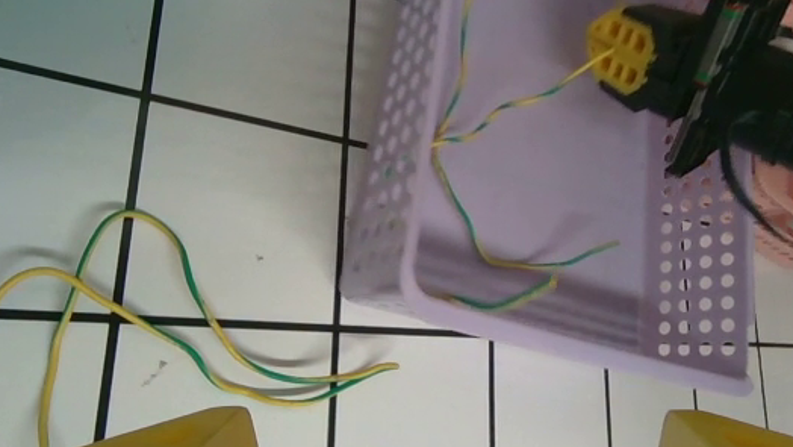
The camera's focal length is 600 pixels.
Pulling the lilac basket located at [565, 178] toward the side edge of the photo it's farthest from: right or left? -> Left.
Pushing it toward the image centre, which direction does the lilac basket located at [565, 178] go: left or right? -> Left.
